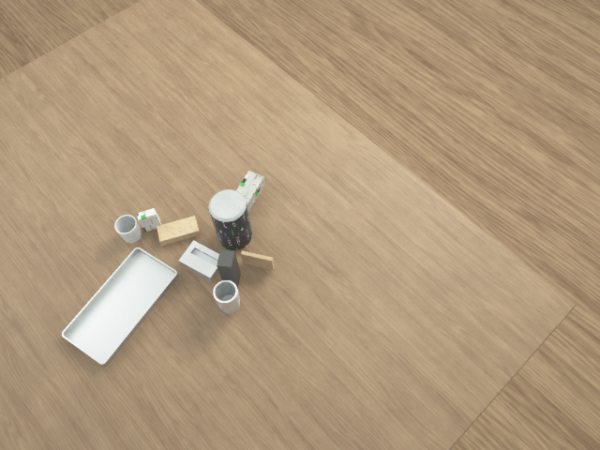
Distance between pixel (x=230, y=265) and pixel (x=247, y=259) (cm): 9
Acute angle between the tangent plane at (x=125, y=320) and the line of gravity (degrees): 90
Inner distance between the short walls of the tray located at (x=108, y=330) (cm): 20
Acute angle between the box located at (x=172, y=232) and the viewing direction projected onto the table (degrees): 74
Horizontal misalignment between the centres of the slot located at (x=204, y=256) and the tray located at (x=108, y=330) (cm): 17
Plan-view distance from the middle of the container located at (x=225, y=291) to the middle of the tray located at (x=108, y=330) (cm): 19
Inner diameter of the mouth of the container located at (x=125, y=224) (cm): 4
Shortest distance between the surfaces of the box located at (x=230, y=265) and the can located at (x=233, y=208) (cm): 4
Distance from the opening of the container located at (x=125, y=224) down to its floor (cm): 4
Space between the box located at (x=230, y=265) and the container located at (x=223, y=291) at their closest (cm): 1
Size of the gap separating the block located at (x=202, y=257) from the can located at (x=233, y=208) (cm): 2
